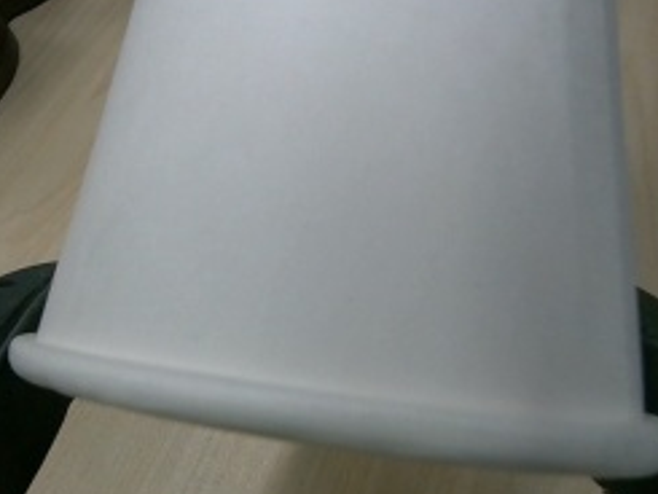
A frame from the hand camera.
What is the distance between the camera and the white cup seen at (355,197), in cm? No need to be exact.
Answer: 6
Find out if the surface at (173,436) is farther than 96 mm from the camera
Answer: Yes.
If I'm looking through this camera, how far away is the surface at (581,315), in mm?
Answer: 64
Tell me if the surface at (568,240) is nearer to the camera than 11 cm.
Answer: Yes.
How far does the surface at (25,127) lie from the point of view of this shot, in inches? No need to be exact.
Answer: 9
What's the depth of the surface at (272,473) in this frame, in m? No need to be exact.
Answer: 0.15
